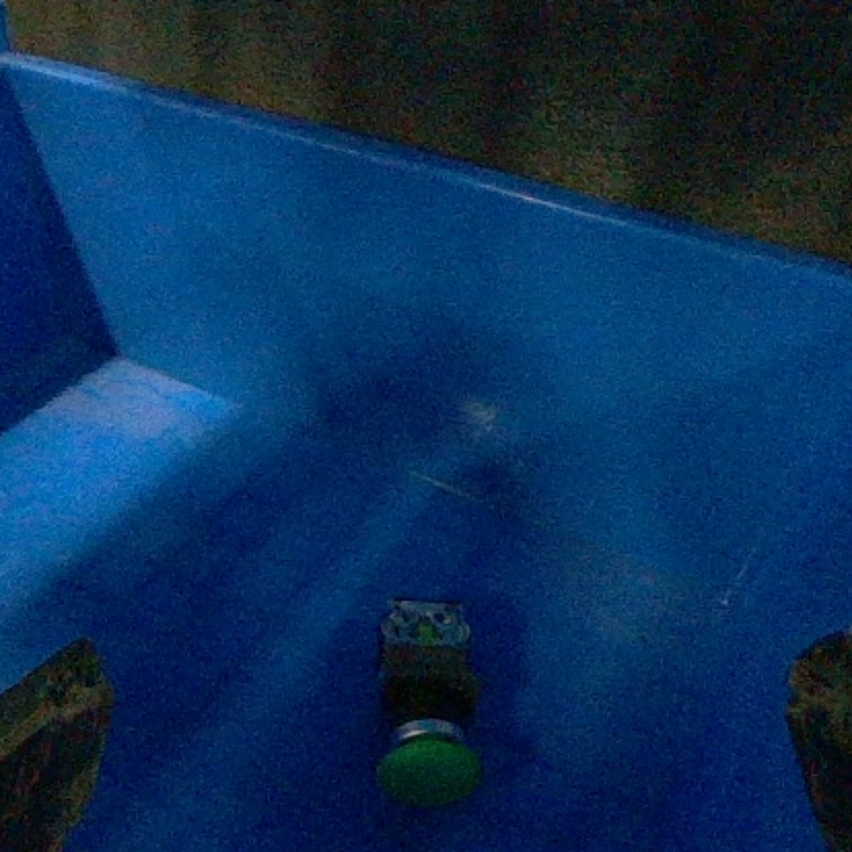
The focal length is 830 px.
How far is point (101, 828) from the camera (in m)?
0.302
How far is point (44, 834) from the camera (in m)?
0.090
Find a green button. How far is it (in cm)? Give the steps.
Position in the image: (427, 770)
Opposite edges: (377, 771), (480, 771)
Span in pixels = 480 - 377 = 103 px
True span ≈ 3.7 cm
Distance from the camera = focal length · true span / span in pixels = 830 · 3.7 / 103 = 29.8 cm
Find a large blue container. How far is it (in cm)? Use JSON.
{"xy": [280, 375], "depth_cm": 45.4}
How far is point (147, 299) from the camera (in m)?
0.473
